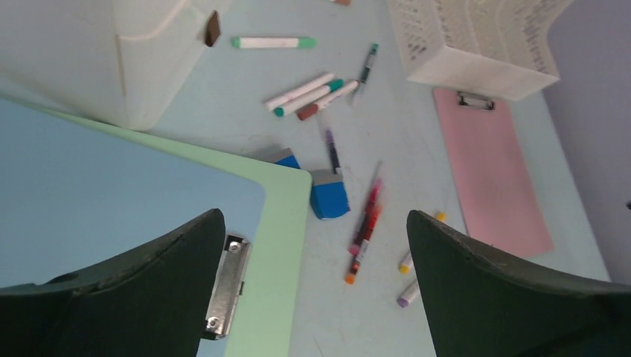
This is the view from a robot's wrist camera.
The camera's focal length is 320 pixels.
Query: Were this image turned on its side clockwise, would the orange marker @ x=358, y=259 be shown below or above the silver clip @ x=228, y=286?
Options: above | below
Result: below
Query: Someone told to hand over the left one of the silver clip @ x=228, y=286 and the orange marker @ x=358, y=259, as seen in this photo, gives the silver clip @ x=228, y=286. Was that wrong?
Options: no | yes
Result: no
